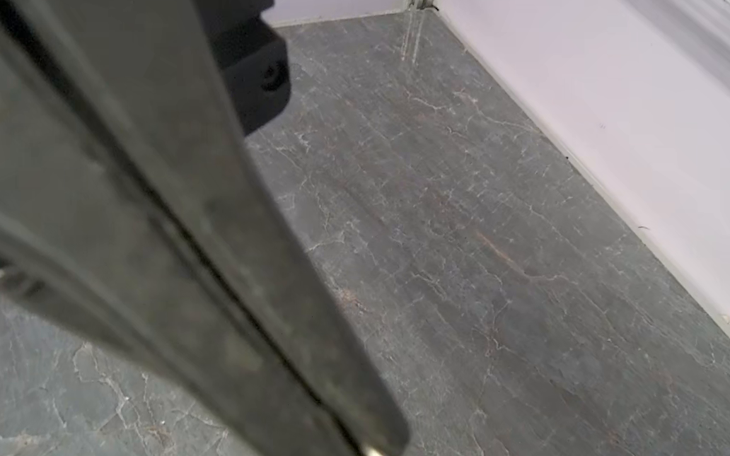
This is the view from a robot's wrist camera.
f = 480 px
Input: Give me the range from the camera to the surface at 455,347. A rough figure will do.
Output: 43 centimeters
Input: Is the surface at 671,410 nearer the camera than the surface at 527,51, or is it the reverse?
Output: the surface at 671,410
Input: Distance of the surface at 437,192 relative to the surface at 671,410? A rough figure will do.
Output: 32 centimeters
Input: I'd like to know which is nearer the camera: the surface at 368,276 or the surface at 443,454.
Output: the surface at 443,454
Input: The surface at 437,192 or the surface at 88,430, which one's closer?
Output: the surface at 88,430
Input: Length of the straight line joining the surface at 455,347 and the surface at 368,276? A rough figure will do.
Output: 11 centimeters
